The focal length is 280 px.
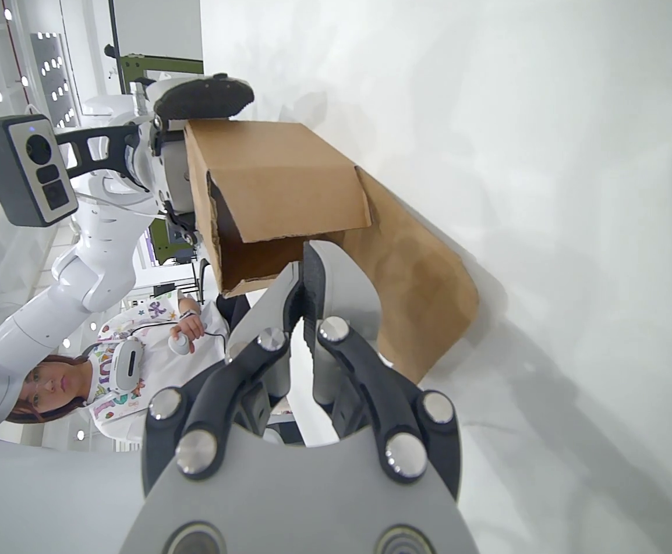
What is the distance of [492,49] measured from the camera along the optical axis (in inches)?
3.00

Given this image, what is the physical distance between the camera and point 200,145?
5.21 inches

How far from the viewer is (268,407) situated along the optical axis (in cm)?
8.5

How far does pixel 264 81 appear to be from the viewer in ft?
0.774

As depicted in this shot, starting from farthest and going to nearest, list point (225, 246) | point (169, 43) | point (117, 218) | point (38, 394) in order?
point (169, 43) > point (38, 394) > point (117, 218) > point (225, 246)

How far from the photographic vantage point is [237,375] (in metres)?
0.075

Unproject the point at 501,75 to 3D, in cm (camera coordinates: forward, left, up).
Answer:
(7.6, -4.8, 5.8)

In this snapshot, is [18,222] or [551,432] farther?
[18,222]

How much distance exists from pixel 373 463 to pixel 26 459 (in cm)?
53.9

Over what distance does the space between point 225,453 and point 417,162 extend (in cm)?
11.4

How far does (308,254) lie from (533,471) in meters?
0.108

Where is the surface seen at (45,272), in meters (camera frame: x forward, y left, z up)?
(4.510, 5.385, 0.064)

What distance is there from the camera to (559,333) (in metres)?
0.080

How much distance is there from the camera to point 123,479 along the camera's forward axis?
1.244 ft

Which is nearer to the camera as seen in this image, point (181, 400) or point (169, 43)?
point (181, 400)

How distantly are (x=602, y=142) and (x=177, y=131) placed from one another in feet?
0.692

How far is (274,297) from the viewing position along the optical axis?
105mm

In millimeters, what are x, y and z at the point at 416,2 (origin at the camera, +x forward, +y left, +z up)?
(93, -30, 102)

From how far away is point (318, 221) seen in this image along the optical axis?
132 mm

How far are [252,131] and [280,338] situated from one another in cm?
13.4

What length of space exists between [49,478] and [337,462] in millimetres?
520

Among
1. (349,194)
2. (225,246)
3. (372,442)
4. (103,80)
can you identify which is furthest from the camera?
(103,80)
